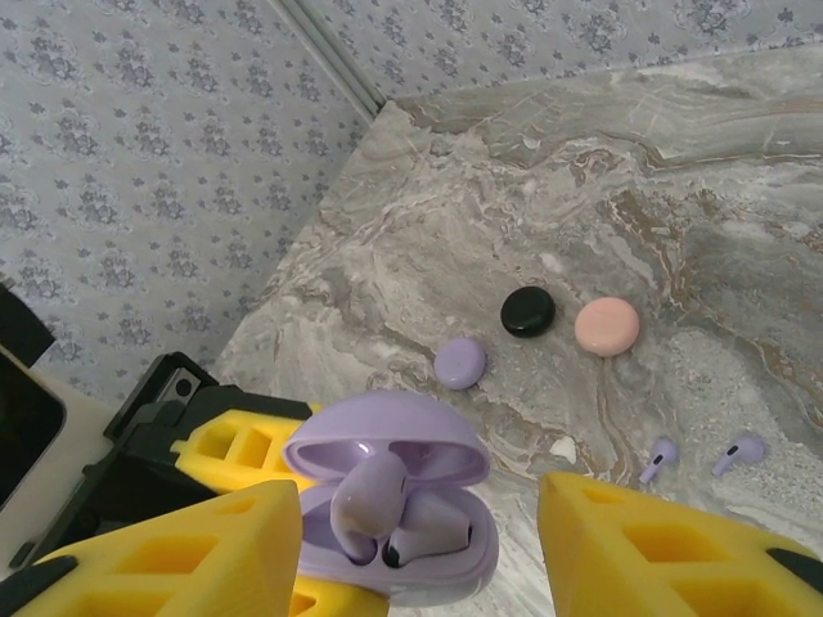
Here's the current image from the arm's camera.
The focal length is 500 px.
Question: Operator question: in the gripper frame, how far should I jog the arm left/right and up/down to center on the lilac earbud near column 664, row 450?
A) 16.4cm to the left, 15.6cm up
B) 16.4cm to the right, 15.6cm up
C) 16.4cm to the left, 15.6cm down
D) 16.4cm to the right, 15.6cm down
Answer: D

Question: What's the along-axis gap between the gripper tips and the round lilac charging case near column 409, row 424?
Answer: 1.6cm.

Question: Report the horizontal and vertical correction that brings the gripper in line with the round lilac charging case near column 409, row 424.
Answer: 0.2cm to the left, 0.5cm up.

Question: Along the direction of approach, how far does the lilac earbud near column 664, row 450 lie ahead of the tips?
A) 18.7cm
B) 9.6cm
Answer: A

